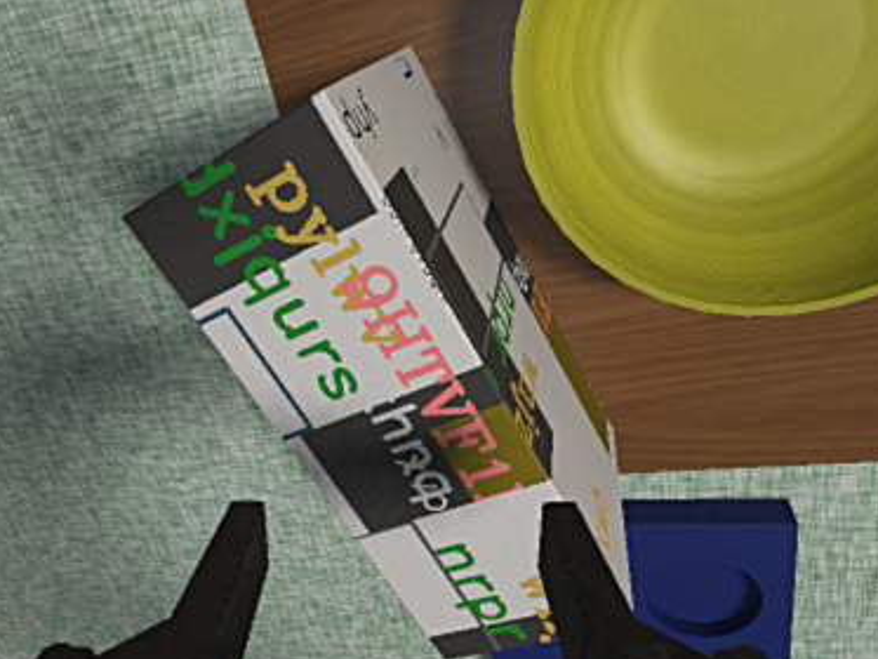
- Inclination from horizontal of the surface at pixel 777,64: 0 deg
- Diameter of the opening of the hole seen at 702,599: 1.9 inches
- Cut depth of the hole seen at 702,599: 0.3 inches
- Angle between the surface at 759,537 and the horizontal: 1 deg
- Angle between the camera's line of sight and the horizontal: 60 deg
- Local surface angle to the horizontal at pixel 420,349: 0 deg
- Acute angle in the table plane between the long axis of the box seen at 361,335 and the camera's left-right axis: 61 deg
